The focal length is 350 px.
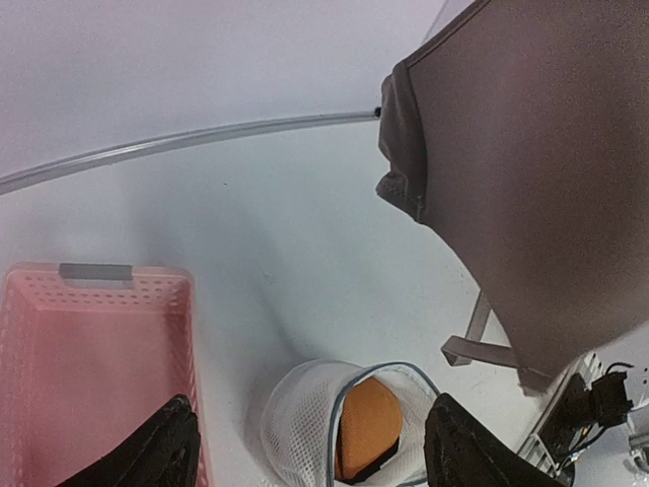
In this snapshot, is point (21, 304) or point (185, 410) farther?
point (21, 304)

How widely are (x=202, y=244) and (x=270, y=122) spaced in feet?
1.099

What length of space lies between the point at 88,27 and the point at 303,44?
370mm

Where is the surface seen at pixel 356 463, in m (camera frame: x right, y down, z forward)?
(0.038, 0.214, 0.282)

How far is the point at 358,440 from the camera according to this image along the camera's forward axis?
0.934 ft

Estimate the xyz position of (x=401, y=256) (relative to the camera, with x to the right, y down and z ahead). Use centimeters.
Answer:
(13.9, 2.9, 55.5)

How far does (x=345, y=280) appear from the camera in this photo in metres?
0.491

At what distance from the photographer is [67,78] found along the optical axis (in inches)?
14.42

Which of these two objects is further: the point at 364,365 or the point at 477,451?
the point at 364,365

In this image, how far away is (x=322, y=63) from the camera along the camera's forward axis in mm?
628

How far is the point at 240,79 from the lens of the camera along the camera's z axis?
1.836 ft

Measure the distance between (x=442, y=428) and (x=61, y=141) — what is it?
0.602m

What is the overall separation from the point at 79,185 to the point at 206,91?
0.262 meters

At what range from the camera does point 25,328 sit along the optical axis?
0.280 metres

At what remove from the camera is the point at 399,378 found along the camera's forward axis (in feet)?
1.008

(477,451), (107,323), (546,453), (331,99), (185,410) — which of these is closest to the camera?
(477,451)

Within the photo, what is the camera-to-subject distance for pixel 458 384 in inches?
17.72

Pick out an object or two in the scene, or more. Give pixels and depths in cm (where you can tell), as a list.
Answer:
- taupe bra (527, 184)
- laundry bag (304, 427): 25.3 cm
- basket (91, 365): 30.8 cm
